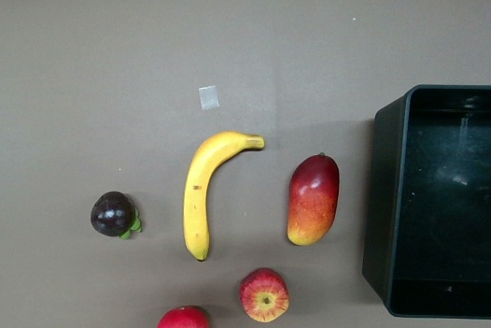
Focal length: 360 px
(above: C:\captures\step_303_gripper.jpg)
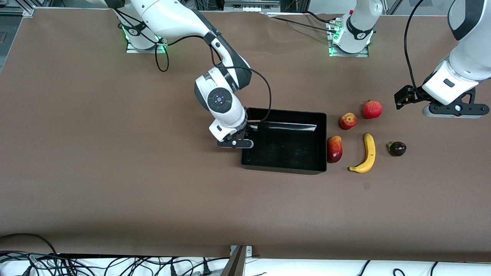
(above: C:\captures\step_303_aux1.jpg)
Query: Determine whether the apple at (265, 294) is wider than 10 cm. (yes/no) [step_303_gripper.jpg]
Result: no
